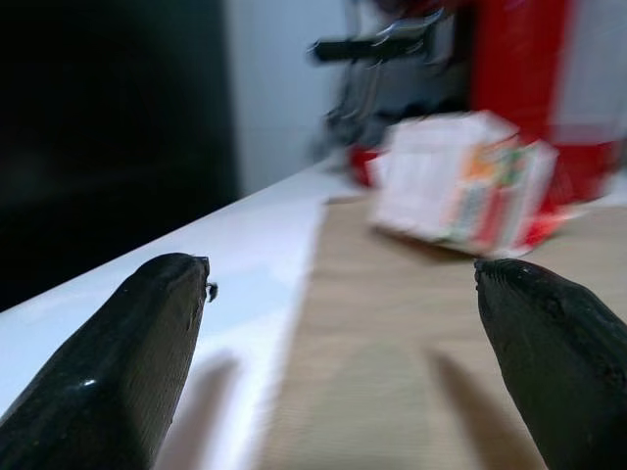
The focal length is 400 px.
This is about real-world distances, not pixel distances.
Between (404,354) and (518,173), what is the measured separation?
0.128m

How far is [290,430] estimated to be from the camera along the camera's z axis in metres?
0.118

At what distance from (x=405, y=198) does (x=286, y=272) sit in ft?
0.283

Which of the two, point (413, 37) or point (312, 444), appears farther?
point (413, 37)

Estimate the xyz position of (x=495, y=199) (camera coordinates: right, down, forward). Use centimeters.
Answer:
(10.0, -1.8, 21.2)

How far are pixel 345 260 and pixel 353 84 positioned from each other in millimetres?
292

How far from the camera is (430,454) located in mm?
107

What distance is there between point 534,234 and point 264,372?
188 mm

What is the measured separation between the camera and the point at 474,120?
0.692 ft

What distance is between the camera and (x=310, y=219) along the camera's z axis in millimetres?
322

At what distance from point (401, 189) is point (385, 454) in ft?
0.552

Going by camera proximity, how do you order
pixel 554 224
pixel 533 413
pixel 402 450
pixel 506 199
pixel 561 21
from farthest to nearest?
pixel 561 21
pixel 554 224
pixel 506 199
pixel 402 450
pixel 533 413

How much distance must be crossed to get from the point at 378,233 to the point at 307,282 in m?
0.091

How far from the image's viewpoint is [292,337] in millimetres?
164

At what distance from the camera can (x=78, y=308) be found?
0.193m

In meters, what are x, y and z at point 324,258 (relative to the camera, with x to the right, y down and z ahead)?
(0.009, 0.016, 0.244)

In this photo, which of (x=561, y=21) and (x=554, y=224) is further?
(x=561, y=21)

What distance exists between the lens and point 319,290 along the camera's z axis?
0.668 ft

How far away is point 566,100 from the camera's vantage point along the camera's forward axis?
0.334m

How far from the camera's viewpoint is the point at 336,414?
4.85 inches

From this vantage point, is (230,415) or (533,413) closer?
(533,413)

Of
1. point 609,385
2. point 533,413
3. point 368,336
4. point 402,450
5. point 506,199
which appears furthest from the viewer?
point 506,199

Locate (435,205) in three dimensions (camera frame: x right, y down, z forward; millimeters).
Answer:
(70, -15, 220)
